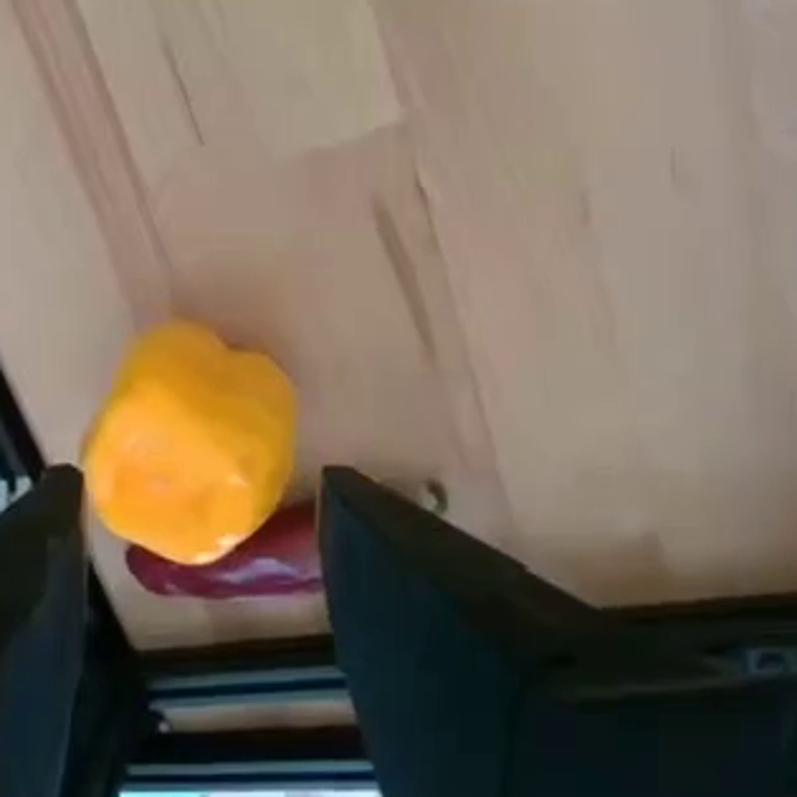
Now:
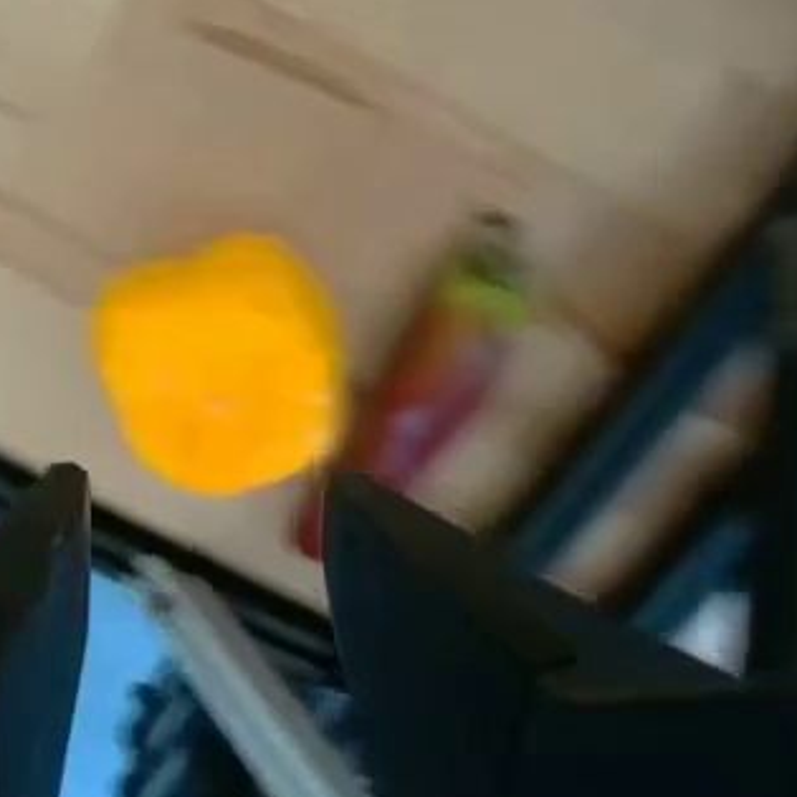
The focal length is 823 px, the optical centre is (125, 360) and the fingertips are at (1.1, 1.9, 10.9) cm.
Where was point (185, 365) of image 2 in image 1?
[164, 445]
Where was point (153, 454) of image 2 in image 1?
[97, 471]
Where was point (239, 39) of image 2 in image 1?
[394, 237]
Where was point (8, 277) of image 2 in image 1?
[99, 249]
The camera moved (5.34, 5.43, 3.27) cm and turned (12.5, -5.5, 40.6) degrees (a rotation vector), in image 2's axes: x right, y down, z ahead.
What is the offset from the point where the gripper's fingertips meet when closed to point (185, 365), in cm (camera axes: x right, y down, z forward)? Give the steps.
Same point in image 1: (164, 445)
Lens distortion: small
Without the rotation = (164, 445) rotated by (-12.5, 5.5, -40.6) degrees = (353, 543)
Parallax in y = 543 − 365 = 178 px
Pixels from centre = 543 − 360 = 183 px
Depth = (focal length × move down − pixels from centre × move ahead) / parallax = (823 × 5.43 − 183 × 3.27) / 178 = (4468.89 − 598.41) / 178 = 3870.48 / 178 = 21.7 cm
Right of the camera = (x − centre x) × depth / focal length = (185 − 125) × 21.7 / 823 = 1.6 cm
Down from the camera = (y − centre y) × depth / focal length = (365 − 360) × 21.7 / 823 = 0.1 cm
Offset = (right, down, depth) − fingertips = (1.6, 0.1, 21.7) − (1.1, 1.9, 10.9) = (0.5, -1.8, 10.8) cm
Between the fingers? no
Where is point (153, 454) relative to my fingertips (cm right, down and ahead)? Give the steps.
Same point in image 1: (97, 471)
Lens distortion: small
Without the rotation = (97, 471) rotated by (-12.5, 5.5, -40.6) degrees = (318, 611)
Parallax in x = 318 − 153 = 165 px
Pixels from centre = 318 − 125 = 193 px
Depth = (focal length × move right − pixels from centre × move ahead) / parallax = (823 × 5.34 − 193 × 3.27) / 165 = (4394.82 − 631.11) / 165 = 3763.71 / 165 = 22.8 cm
Right of the camera = (x − centre x) × depth / focal length = (153 − 125) × 22.8 / 823 = 0.8 cm
Down from the camera = (y − centre y) × depth / focal length = (454 − 360) × 22.8 / 823 = 2.6 cm
Offset = (right, down, depth) − fingertips = (0.8, 2.6, 22.8) − (1.1, 1.9, 10.9) = (-0.3, 0.7, 11.9) cm
Between the fingers? no
